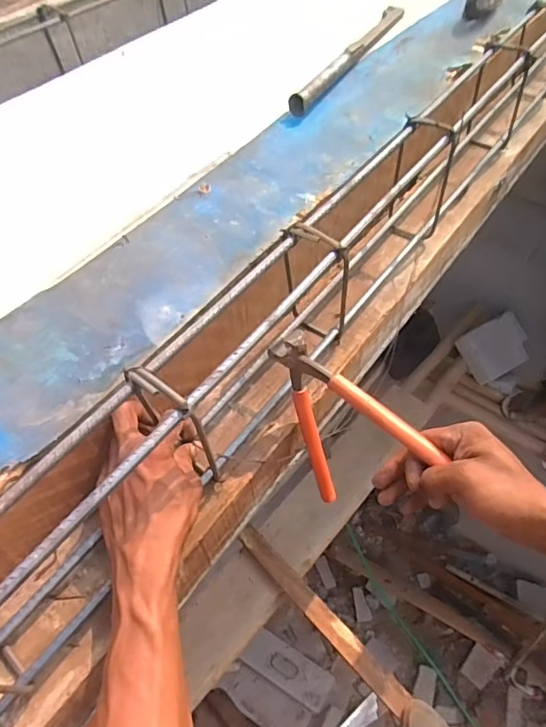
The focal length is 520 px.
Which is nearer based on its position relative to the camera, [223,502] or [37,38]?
[223,502]

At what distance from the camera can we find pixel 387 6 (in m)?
0.950

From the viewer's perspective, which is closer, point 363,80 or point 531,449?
point 363,80

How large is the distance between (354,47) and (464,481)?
711mm

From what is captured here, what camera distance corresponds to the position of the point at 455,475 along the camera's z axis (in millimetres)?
399

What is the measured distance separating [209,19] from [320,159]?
19.19 inches

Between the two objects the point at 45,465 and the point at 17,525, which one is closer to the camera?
the point at 45,465

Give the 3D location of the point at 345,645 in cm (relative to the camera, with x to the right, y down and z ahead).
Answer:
(18.7, 73.3, 132.5)

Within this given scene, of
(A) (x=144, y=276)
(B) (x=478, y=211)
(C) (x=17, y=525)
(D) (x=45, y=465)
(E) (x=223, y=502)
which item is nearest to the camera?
(D) (x=45, y=465)

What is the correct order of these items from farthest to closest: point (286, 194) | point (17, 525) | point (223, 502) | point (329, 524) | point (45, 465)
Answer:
point (329, 524), point (286, 194), point (223, 502), point (17, 525), point (45, 465)

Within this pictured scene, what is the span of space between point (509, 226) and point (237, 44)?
1.223 m

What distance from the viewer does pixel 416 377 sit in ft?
5.900

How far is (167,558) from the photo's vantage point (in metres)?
0.395

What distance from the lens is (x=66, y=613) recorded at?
43.5cm

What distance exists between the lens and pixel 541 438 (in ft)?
5.672

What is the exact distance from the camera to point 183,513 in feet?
1.387

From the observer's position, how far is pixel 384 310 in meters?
0.641

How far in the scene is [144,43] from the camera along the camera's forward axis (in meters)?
0.883

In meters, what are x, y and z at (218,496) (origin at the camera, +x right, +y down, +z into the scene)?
(-0.053, 0.128, 0.496)

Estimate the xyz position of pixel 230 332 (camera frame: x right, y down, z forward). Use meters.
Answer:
(-0.046, -0.034, 0.569)

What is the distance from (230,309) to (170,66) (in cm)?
53.3

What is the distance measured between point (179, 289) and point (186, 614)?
1202 mm

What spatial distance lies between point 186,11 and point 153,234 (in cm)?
64.7
